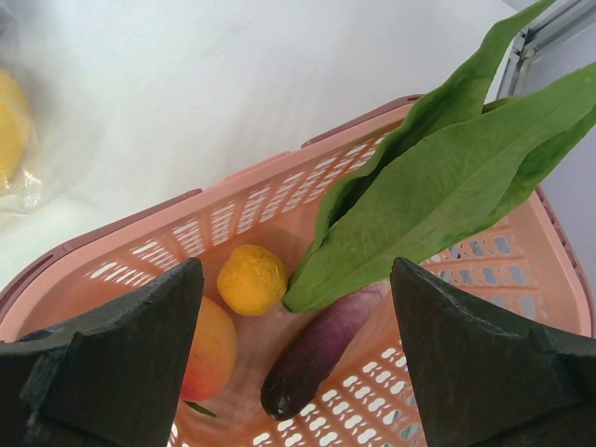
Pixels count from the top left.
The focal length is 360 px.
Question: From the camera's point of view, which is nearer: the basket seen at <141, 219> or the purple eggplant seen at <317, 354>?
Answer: The basket.

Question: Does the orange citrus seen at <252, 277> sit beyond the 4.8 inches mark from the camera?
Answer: Yes.

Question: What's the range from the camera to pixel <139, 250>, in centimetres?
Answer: 18 centimetres.

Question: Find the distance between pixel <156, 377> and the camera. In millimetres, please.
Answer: 99 millimetres.

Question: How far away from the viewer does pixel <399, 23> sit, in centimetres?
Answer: 42 centimetres.

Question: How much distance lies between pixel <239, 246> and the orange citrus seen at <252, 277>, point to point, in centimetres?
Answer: 3 centimetres.

